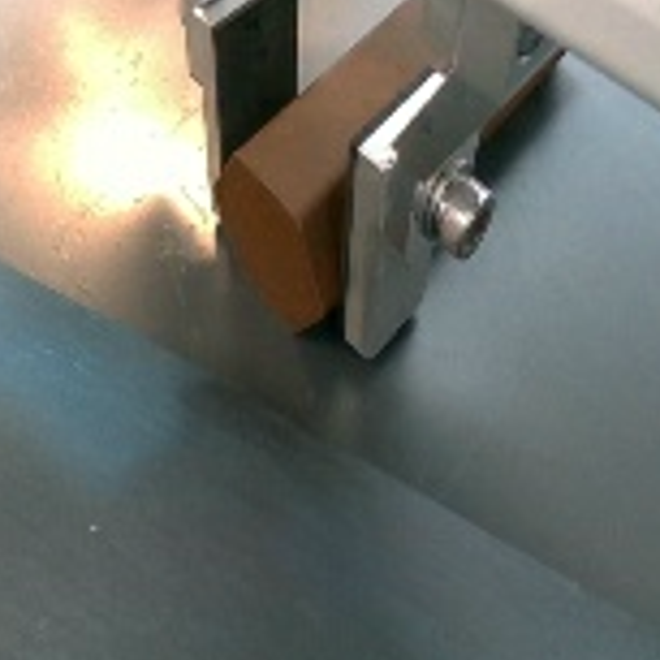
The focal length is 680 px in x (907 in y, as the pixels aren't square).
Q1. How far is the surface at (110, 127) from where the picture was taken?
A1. 0.170 m

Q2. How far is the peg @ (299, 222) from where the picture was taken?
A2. 0.133 m

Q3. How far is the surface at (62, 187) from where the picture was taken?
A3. 0.161 m

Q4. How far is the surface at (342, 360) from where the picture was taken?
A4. 0.144 m

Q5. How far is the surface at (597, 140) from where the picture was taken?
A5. 0.175 m

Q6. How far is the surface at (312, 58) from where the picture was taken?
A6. 0.184 m

